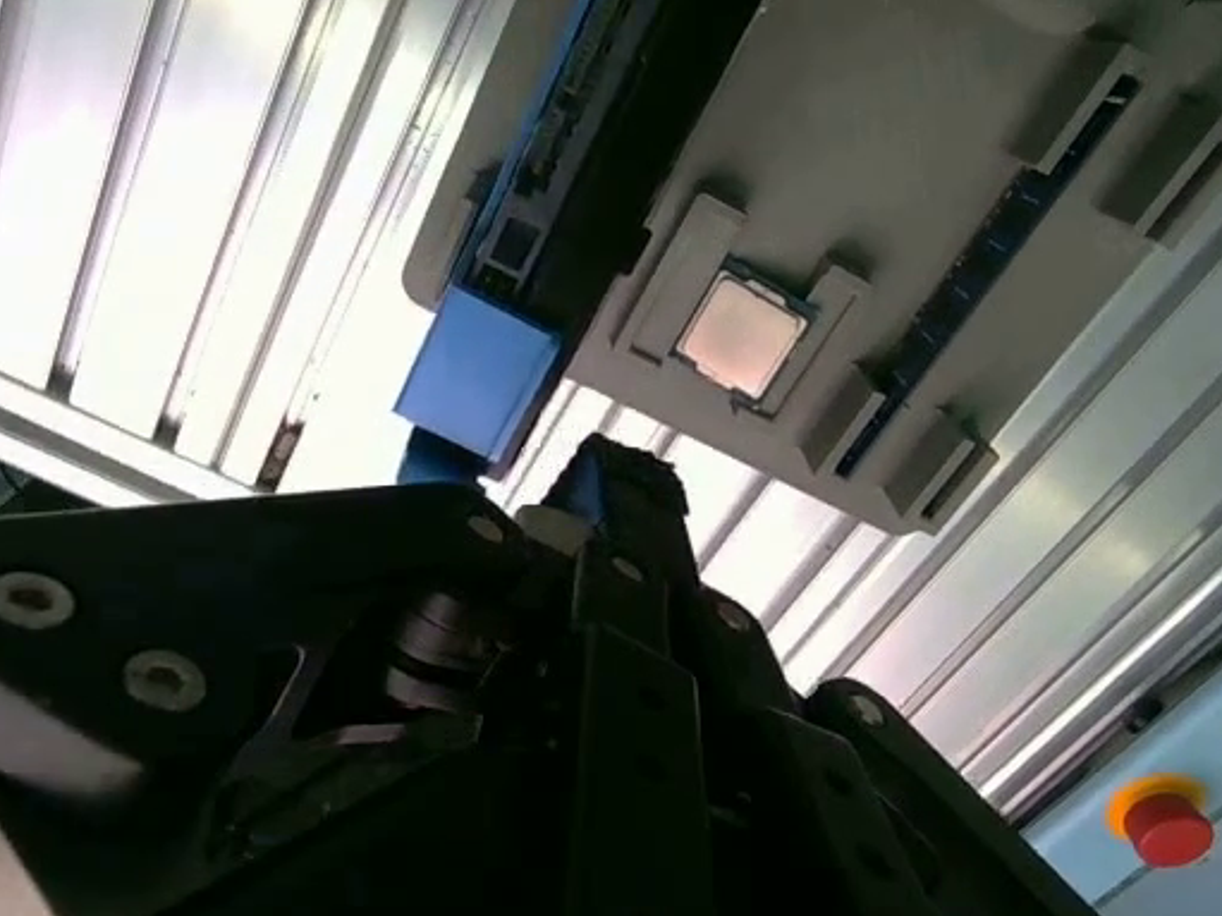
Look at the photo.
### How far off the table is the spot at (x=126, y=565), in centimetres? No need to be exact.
Its height is 25cm.

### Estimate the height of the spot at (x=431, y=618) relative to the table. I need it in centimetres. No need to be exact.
It's 23cm up.

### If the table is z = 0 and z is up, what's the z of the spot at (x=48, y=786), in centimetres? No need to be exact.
It's 27cm up.

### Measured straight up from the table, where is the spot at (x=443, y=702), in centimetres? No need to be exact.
It's 23cm up.

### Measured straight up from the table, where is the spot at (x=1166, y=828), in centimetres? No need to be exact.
Its height is 5cm.

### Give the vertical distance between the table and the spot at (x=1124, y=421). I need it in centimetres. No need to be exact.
Its height is 0cm.

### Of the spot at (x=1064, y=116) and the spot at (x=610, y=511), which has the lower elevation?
It's the spot at (x=1064, y=116).

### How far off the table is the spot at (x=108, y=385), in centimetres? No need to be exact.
Its height is 0cm.

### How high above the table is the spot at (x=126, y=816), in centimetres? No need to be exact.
It's 27cm up.

